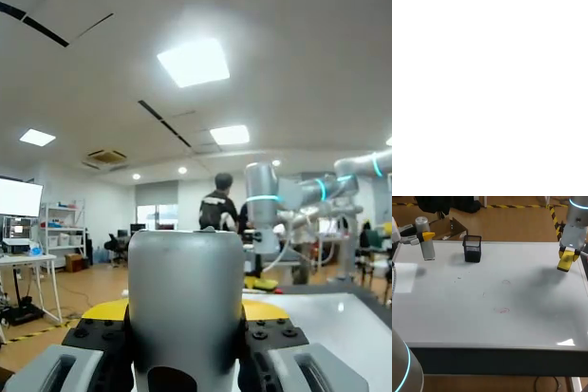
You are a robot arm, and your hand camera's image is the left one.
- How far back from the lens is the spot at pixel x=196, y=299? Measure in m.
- ~0.066 meters
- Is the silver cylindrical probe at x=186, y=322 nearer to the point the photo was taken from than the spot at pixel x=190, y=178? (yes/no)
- yes
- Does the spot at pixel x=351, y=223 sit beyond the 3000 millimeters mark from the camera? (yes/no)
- no
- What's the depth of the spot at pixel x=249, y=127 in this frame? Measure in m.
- ~3.148 meters
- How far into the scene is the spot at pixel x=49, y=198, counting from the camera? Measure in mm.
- ~3838 millimeters
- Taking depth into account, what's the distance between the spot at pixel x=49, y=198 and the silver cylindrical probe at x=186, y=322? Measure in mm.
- ~5099 millimeters
